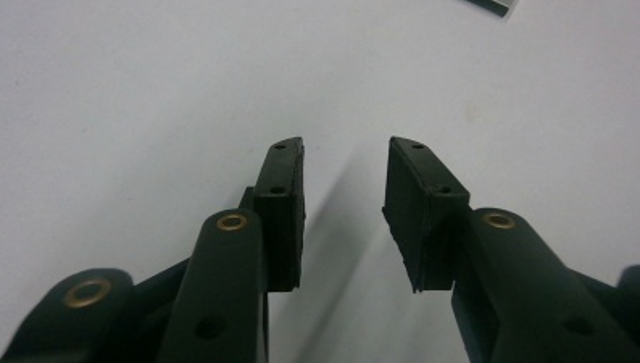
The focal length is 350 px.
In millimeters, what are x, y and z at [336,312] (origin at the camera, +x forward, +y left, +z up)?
(114, -5, -43)

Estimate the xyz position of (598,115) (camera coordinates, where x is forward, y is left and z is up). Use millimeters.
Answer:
(148, -120, 28)

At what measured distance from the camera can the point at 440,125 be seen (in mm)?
143

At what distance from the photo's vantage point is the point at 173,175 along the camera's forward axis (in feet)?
0.424

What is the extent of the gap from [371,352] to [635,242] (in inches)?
4.23

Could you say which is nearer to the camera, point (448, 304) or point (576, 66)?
point (448, 304)

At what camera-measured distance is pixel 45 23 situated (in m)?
0.152

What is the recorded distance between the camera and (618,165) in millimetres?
139

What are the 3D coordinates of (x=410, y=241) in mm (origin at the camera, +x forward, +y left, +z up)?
(87, -23, -15)

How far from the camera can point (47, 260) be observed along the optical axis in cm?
11.6

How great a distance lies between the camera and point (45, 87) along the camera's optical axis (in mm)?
140

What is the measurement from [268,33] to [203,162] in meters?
0.067

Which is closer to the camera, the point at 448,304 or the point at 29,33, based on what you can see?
the point at 448,304

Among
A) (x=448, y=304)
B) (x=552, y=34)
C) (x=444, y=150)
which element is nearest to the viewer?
(x=448, y=304)

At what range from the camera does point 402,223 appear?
0.307 feet

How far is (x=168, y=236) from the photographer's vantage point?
0.396ft

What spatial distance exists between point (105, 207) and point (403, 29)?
0.144 m

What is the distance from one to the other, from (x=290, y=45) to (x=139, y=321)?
12.6cm

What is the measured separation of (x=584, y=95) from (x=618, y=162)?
0.032 metres

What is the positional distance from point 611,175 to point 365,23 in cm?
12.1

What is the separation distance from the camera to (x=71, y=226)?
4.74 inches

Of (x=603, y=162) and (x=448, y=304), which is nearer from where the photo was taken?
(x=448, y=304)

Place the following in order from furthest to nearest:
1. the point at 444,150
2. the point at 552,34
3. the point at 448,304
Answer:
the point at 552,34, the point at 444,150, the point at 448,304
